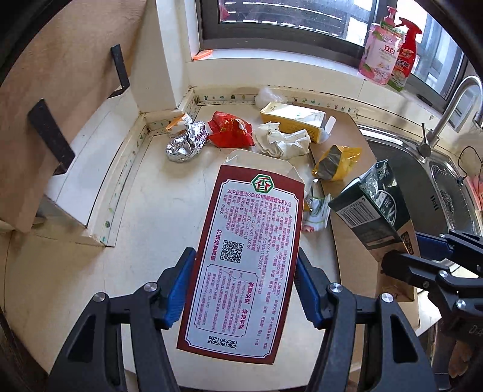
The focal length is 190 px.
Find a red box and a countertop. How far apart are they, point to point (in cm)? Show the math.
Red box: at (251, 256), depth ≈ 9.8 cm
Countertop: at (156, 211), depth ≈ 25.9 cm
Difference in the image plane ≈ 13.2 cm
Depth difference = 25.9 - 9.8 = 16.1 cm
Total distance = √(difference in the image plane² + depth difference²) = √(13.2² + 16.1²) = 20.8 cm
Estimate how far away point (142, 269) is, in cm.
21.5
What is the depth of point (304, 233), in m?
0.242
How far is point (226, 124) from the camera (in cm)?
29.3
